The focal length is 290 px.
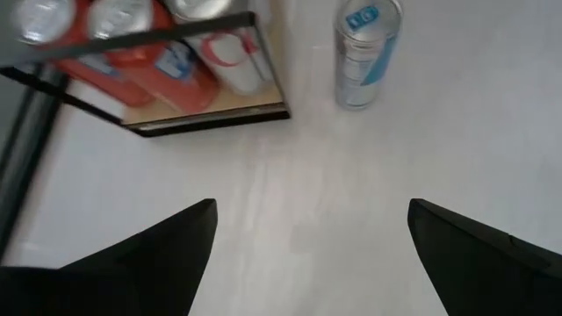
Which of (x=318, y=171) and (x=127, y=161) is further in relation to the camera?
(x=127, y=161)

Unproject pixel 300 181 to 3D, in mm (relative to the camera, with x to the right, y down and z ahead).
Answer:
(20, 23, 333)

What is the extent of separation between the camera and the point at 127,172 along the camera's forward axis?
37.1 cm

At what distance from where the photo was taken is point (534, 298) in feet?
0.190

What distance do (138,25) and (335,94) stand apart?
0.728 feet

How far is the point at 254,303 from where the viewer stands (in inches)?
12.33

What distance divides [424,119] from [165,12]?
0.925 feet

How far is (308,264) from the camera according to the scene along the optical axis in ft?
1.025

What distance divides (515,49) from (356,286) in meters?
0.324

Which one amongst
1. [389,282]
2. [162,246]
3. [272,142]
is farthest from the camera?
[272,142]

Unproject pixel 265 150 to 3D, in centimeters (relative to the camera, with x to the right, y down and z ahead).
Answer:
(-2.2, -1.3, 34.7)

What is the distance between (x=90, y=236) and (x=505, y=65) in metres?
0.543

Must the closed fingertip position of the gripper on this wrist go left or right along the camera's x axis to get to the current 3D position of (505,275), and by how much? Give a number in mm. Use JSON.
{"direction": "right", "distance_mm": 41}

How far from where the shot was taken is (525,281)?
60mm

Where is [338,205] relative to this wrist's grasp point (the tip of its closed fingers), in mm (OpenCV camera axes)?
(52, 31, 211)

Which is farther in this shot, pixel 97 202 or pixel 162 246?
pixel 97 202

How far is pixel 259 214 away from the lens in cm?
33.2

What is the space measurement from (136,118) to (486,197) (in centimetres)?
39.8

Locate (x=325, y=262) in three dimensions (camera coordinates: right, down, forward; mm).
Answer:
(46, 110, 310)

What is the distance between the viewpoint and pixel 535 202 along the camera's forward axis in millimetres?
290

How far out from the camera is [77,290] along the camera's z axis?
45mm

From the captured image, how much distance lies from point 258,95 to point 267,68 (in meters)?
0.039

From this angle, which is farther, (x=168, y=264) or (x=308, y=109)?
(x=308, y=109)

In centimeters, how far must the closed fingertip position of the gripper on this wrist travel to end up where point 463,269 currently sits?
5.2

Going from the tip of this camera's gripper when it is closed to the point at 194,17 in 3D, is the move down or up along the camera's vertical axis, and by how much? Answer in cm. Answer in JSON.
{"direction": "up", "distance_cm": 11.9}

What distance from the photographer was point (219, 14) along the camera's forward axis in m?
0.195

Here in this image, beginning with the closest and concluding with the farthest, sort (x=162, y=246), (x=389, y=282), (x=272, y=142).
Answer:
(x=162, y=246), (x=389, y=282), (x=272, y=142)
